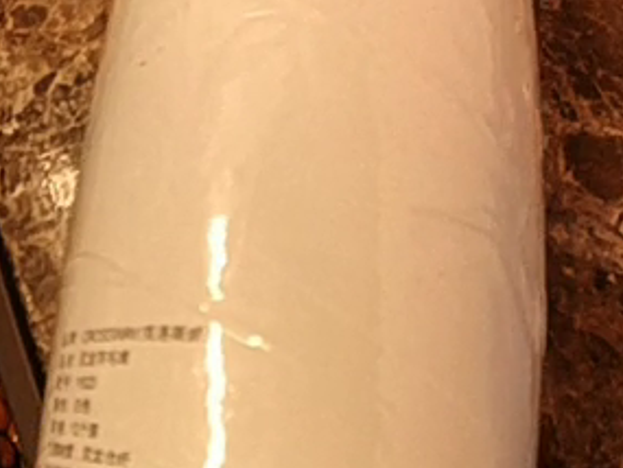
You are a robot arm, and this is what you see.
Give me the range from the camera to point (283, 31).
8.1 centimeters
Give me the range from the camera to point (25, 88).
17.2 centimeters
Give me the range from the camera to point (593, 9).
16.2 centimeters
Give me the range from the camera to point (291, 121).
7.7 centimeters
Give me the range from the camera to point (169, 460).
6.7 centimeters
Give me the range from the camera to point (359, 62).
8.0 centimeters
